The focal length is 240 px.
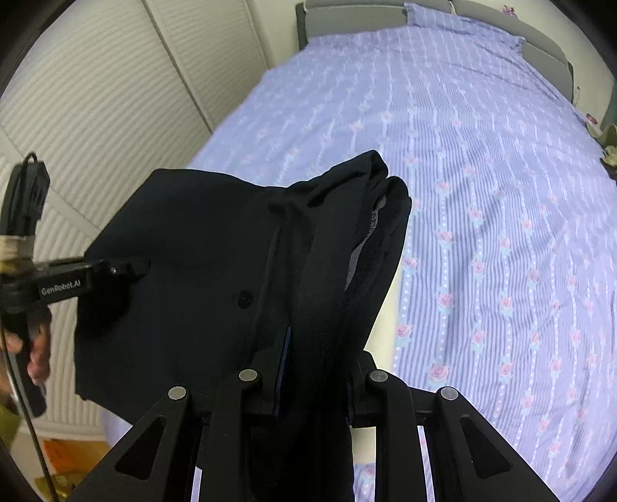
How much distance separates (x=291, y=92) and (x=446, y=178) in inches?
19.10

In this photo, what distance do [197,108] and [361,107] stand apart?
3.656 ft

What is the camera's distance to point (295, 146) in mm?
384

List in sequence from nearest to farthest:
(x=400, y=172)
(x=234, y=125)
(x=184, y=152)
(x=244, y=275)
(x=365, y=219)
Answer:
(x=365, y=219) → (x=244, y=275) → (x=400, y=172) → (x=234, y=125) → (x=184, y=152)

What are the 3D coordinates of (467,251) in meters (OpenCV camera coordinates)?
(0.192, -0.017, 0.249)

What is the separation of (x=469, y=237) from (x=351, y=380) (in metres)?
0.27

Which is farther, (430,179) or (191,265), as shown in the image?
(430,179)

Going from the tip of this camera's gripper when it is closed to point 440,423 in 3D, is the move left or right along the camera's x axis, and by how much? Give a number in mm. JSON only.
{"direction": "right", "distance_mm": 37}

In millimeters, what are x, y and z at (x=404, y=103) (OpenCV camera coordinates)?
(203, -352, 403)

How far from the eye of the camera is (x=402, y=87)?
1.454 feet

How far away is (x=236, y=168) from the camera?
394mm

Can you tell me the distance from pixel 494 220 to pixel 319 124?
351mm

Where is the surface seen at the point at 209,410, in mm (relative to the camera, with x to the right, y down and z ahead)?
(-32, 45, 60)

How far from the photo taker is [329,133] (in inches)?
15.15

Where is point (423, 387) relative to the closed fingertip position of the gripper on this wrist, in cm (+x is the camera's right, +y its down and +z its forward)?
(11.6, 9.1, 7.5)

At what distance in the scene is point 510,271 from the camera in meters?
0.22

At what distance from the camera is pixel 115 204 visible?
754 mm

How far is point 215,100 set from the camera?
3.664 feet

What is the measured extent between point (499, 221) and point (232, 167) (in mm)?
450

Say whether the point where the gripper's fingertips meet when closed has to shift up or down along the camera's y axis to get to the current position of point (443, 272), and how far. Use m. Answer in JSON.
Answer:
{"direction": "up", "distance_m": 0.029}

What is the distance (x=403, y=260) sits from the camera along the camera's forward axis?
26.5cm

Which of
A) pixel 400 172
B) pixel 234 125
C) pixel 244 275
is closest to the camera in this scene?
pixel 244 275

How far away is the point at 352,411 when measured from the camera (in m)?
0.07

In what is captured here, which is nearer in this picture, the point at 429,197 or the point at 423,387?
the point at 423,387

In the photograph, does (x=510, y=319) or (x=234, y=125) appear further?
(x=234, y=125)

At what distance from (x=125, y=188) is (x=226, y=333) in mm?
1044

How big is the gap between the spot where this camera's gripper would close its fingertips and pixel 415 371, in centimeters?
15.6
